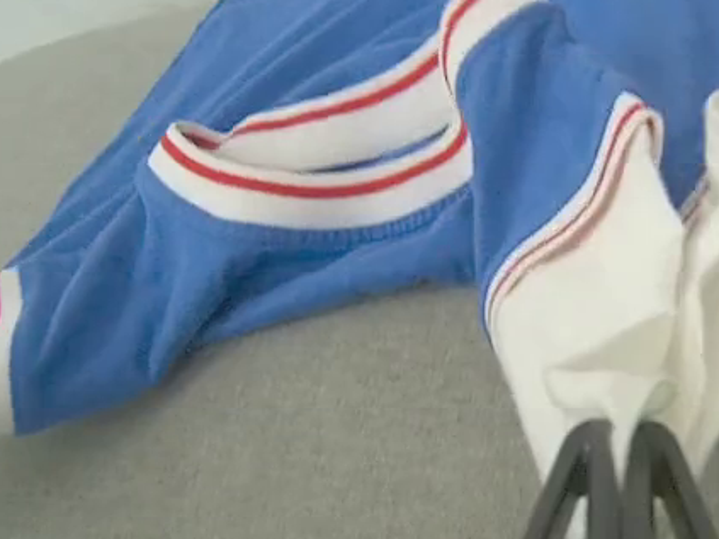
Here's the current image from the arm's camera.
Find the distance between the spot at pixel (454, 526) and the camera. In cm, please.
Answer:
Estimated at 23.0 cm.
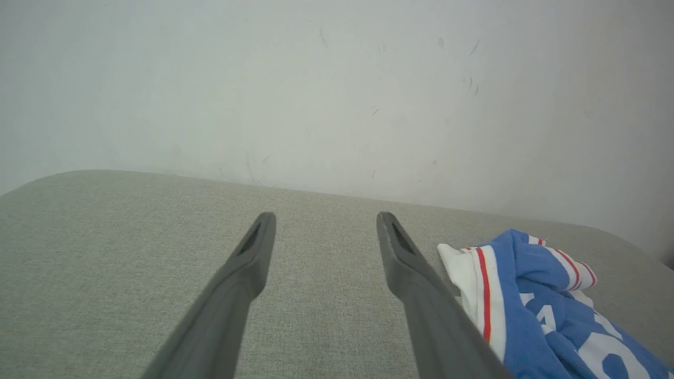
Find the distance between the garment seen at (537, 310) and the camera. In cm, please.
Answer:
Estimated at 20.9 cm.
